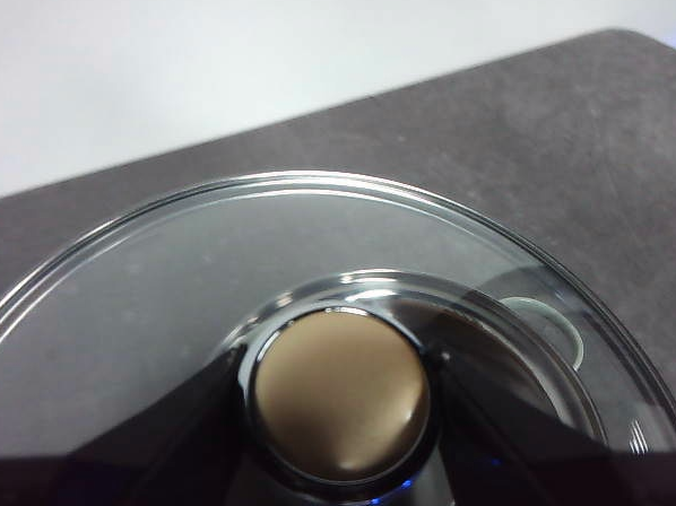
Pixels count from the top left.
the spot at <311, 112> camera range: 0.798 m
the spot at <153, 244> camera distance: 0.204 m
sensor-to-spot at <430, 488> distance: 0.131 m
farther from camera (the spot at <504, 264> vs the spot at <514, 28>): The spot at <514, 28>
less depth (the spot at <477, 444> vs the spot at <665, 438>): The spot at <477, 444>
